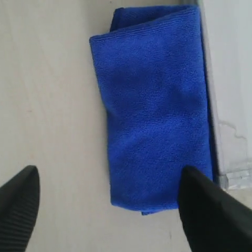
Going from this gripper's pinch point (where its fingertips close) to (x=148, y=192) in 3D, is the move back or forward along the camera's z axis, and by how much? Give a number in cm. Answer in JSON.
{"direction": "forward", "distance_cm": 8.3}

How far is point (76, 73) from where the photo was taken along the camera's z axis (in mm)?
224

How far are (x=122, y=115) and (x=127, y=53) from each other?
4.9 centimetres

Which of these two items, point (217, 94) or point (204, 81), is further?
point (217, 94)

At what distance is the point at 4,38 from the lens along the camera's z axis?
0.708 ft

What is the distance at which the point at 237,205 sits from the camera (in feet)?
0.293

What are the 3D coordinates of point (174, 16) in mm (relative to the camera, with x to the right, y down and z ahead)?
(34, -78, 184)

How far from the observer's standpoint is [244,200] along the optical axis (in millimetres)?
249

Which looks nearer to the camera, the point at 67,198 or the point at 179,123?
the point at 179,123

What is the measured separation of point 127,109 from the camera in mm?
202

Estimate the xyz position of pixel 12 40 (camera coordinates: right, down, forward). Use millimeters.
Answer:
(-98, -74, 216)

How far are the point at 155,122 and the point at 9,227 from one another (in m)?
0.135

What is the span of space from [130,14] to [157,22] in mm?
27

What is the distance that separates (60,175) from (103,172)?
39 mm

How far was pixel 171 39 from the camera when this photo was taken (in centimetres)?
19.1

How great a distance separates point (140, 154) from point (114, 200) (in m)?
0.044

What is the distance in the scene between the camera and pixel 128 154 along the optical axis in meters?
0.206

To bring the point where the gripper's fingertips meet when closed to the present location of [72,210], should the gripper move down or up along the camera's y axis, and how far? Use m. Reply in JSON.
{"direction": "down", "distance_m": 0.049}

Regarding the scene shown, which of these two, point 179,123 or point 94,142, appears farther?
point 94,142

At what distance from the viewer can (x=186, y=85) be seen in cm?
20.0

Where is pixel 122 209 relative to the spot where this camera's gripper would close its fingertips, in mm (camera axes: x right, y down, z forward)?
(3, 49, 120)

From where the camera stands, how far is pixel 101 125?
0.757 ft

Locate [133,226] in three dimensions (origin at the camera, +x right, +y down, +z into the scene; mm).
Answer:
(6, 92, 243)

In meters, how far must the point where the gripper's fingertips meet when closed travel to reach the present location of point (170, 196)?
0.096

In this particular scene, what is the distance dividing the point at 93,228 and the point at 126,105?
0.119m
